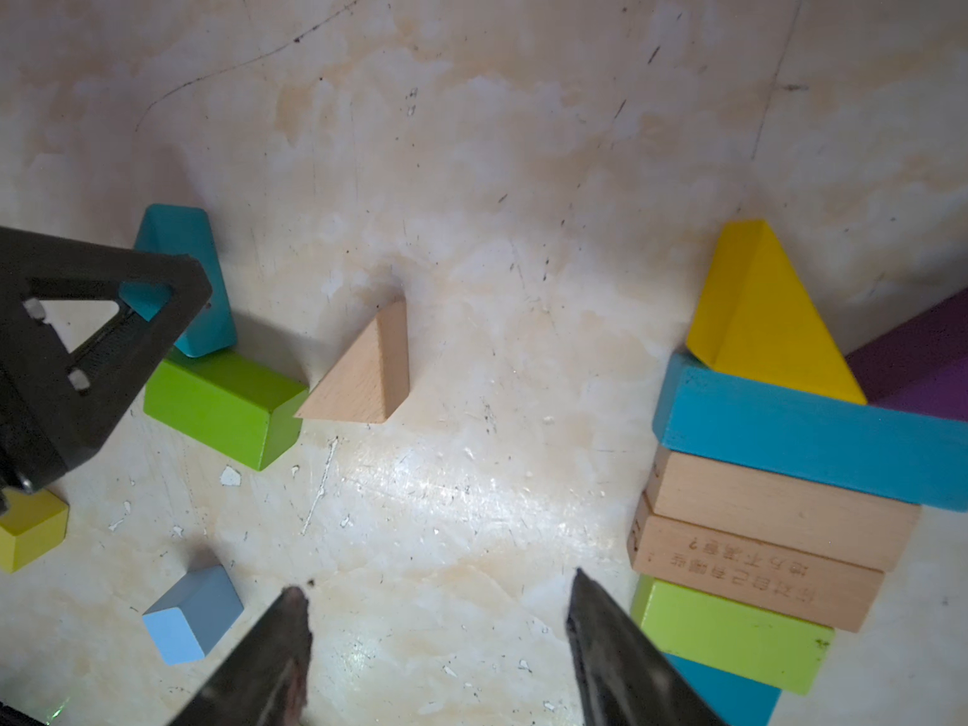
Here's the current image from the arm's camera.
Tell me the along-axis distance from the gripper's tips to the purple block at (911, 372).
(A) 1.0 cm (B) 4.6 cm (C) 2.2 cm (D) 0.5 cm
B

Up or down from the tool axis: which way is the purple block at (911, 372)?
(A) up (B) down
A

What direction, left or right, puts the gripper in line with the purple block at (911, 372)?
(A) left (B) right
B

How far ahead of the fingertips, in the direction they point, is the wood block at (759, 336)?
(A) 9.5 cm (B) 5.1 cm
B

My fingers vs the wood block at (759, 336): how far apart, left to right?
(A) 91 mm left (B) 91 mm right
B

